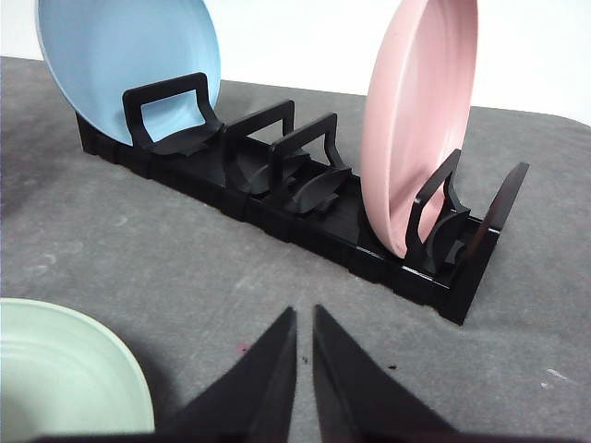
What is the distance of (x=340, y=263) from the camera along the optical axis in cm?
32.1

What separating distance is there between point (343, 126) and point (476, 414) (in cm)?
41.0

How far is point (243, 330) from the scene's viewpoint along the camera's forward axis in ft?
0.86

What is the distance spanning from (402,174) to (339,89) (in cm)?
38.9

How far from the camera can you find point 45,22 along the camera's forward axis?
0.34 metres

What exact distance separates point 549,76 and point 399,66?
21.72 inches

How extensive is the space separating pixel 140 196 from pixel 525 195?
39.0cm

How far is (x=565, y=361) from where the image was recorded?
0.27 meters

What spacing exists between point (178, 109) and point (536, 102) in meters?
0.55

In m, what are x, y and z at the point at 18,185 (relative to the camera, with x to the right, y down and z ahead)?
(-0.253, -0.031, 0.372)

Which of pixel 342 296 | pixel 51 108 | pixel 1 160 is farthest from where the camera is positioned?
pixel 51 108

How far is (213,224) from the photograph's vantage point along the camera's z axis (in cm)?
35.1

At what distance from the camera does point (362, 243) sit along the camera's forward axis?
30.6 centimetres

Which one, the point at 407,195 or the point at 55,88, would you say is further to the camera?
the point at 55,88

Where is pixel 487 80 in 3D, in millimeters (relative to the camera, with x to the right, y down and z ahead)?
(284, -216, 650)

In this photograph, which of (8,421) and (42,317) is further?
(42,317)

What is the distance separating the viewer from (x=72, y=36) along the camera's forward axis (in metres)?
0.37

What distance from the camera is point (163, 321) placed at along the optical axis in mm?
262

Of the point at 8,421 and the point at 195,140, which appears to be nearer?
the point at 8,421

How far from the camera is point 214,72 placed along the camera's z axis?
47.9cm

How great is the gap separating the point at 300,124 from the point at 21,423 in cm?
44.7

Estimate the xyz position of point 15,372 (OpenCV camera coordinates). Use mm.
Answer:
(-148, 78, 214)

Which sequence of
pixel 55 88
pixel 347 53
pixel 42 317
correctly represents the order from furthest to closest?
pixel 347 53 > pixel 55 88 > pixel 42 317
